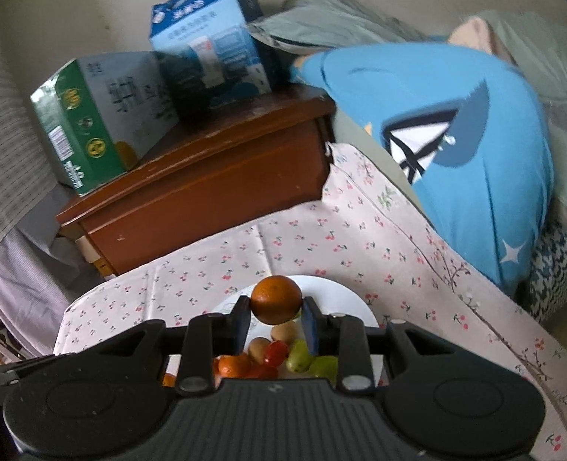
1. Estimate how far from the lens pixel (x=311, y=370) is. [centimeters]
approximately 21.3 cm
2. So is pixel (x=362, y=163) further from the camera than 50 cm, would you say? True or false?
false
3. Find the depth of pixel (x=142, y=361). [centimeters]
approximately 5.9 cm
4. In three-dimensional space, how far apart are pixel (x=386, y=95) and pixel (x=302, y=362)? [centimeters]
approximately 24.9 cm
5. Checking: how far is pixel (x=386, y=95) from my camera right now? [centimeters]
approximately 21.5 cm
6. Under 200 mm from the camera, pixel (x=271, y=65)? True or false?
false
